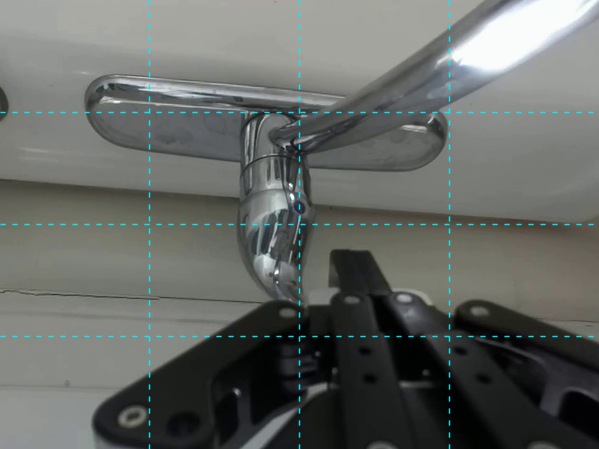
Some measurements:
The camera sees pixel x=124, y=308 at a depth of 0.352 m.
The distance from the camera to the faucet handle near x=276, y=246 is 0.240 m.
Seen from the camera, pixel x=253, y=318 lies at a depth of 0.117 m.
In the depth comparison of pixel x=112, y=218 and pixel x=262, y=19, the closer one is pixel x=262, y=19.
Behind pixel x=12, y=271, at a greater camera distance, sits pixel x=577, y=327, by 0.077 m.
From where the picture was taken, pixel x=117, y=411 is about 0.083 m away.
